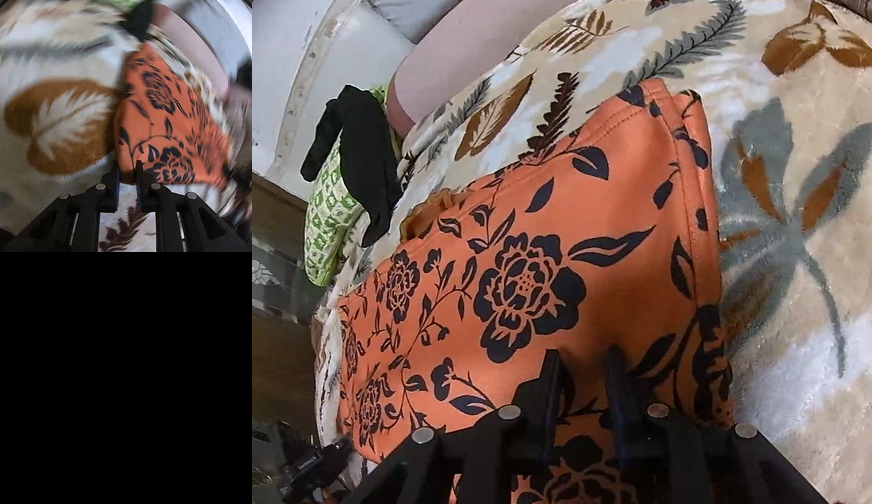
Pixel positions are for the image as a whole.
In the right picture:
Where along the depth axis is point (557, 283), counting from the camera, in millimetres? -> 135 millimetres from the camera.
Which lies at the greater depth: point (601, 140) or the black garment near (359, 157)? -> Farther: the black garment near (359, 157)
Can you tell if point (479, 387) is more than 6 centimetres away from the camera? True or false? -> True.
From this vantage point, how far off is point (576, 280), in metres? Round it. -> Estimated at 0.13 metres.
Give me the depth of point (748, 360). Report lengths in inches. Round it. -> It's roughly 3 inches from the lens.
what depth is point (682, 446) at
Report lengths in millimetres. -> 55 millimetres or so.
